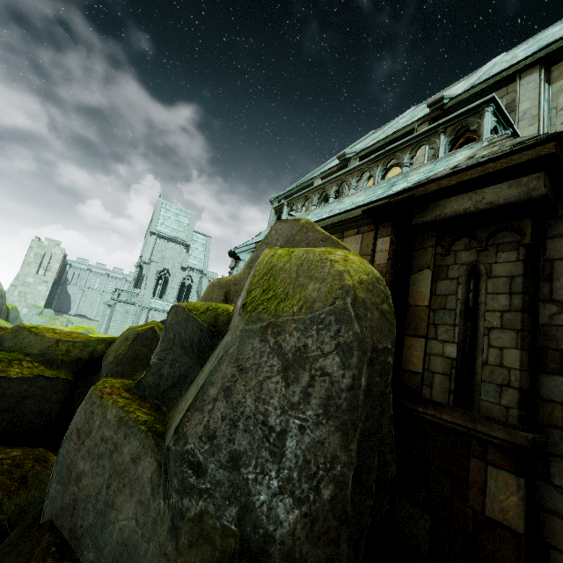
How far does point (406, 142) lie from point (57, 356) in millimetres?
10365

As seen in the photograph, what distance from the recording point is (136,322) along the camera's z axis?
32.6 meters

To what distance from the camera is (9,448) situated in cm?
476

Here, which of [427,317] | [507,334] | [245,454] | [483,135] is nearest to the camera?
[245,454]

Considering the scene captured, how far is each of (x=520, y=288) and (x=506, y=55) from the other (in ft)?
48.5

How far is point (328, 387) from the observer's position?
242 centimetres

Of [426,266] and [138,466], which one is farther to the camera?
[426,266]

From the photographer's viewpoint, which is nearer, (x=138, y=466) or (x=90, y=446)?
(x=138, y=466)

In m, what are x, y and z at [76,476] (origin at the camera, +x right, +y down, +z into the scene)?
(-2.27, 2.16, 3.12)

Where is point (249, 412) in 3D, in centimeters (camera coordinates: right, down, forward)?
(-29, 119, 256)

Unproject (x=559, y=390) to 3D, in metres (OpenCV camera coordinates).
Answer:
(3.84, 1.50, 3.90)

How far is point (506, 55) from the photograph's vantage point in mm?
12703

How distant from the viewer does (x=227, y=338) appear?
10.2 feet

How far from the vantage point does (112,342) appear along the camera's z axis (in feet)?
23.9

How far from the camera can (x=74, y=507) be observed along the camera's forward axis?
2.96 m

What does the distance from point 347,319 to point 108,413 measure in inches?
117

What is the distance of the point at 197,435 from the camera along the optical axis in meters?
2.65

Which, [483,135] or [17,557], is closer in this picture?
[17,557]

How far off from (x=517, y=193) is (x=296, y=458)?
5106 mm

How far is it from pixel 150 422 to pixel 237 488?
1318mm

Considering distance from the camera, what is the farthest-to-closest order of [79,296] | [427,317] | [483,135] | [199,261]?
[79,296], [199,261], [483,135], [427,317]

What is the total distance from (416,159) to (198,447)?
11.4 meters

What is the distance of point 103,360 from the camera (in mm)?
6531
